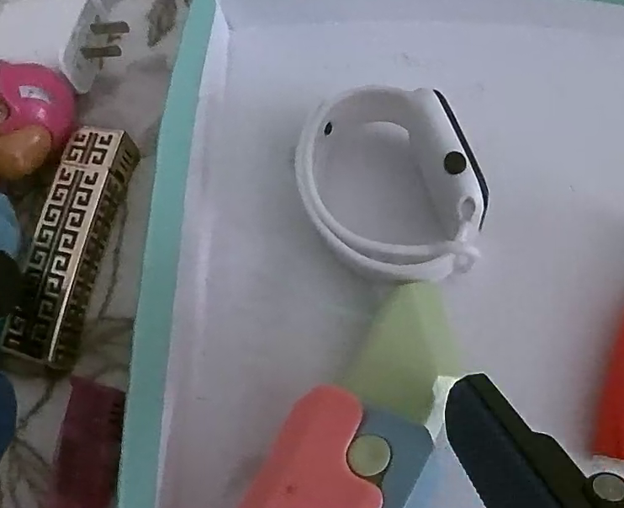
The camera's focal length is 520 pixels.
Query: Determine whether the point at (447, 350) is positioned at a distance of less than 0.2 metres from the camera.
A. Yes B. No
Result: A
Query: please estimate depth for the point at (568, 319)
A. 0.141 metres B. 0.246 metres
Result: A
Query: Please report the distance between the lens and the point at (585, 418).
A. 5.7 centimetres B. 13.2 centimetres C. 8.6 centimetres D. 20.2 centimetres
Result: B
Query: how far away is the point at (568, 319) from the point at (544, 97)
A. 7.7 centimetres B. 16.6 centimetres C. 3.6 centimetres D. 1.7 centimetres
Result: A
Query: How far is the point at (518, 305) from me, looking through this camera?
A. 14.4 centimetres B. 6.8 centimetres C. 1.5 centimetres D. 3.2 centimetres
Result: A
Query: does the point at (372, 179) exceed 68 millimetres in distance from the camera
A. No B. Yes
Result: B
